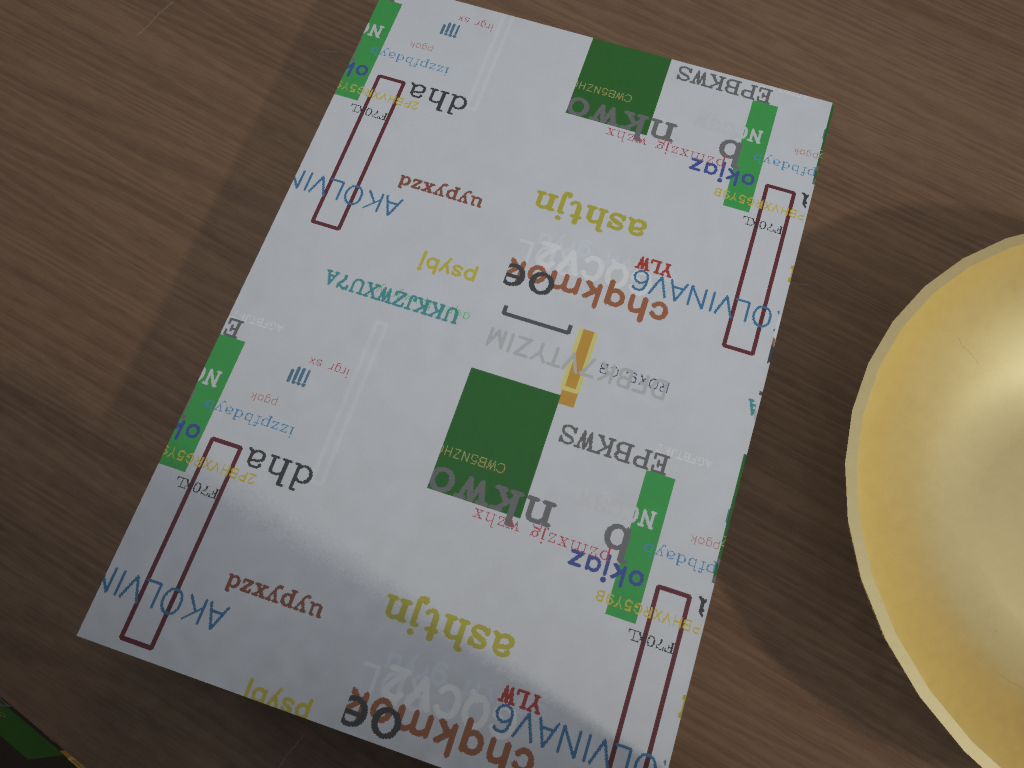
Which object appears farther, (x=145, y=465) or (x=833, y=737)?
(x=145, y=465)

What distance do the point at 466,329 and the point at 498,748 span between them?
0.367ft

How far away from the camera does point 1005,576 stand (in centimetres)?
26.1

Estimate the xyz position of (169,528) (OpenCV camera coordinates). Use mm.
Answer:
(-91, 38, 237)

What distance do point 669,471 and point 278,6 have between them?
0.747 feet

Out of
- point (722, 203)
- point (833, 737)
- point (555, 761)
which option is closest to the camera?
point (555, 761)

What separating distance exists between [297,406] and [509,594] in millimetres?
78

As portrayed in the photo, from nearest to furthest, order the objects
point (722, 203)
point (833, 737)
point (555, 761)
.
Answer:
point (555, 761) → point (833, 737) → point (722, 203)

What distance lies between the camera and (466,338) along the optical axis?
0.840 feet

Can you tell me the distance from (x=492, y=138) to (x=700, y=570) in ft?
0.47

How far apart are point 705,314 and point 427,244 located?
0.08m

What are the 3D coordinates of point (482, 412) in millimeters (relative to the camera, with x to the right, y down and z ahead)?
(-8, 8, 249)

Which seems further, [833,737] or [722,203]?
[722,203]

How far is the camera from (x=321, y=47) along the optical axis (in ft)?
1.07

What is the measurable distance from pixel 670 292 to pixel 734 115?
0.216 ft

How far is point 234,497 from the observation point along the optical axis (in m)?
0.24

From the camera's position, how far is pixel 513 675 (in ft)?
0.74

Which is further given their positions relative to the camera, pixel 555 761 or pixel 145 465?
pixel 145 465

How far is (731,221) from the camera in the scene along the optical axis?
0.27 metres

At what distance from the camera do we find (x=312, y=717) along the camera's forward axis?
222 millimetres

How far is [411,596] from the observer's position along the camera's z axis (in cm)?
23.2

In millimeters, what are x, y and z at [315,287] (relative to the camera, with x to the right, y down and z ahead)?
(-57, -28, 261)

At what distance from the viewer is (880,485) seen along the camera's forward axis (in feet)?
0.84
